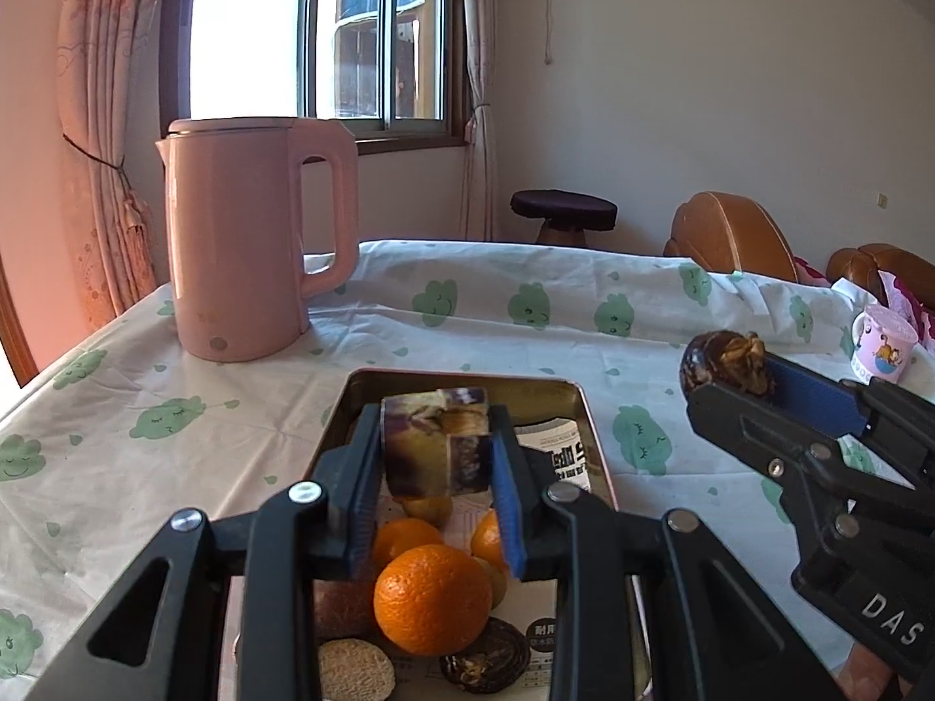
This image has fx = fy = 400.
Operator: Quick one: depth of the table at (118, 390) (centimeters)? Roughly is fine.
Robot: Looks like 26cm.
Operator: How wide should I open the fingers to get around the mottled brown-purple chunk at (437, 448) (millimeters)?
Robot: Around 28mm, I'd say.
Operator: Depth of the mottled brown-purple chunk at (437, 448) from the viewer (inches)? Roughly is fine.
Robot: It's roughly 4in from the lens.
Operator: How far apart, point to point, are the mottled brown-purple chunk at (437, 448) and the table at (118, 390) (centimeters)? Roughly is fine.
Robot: I'd say 32cm.
